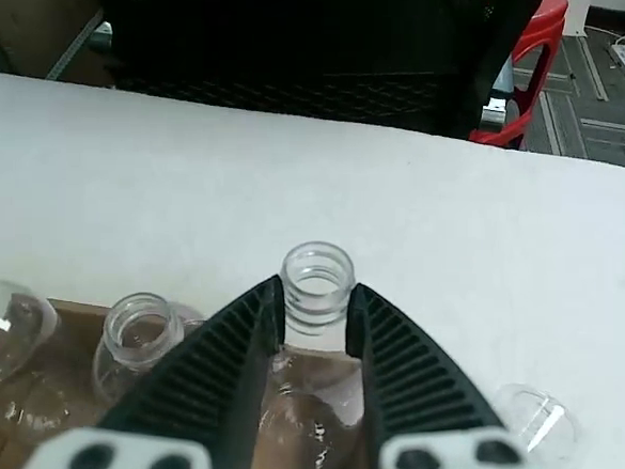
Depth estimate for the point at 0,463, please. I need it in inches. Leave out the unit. 8.2
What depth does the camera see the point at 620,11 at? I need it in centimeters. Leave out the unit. 176.1
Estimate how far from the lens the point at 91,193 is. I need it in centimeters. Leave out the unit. 31.5
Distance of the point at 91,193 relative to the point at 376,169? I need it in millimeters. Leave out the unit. 190
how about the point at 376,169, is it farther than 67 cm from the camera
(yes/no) no
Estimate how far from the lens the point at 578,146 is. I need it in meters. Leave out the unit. 1.403
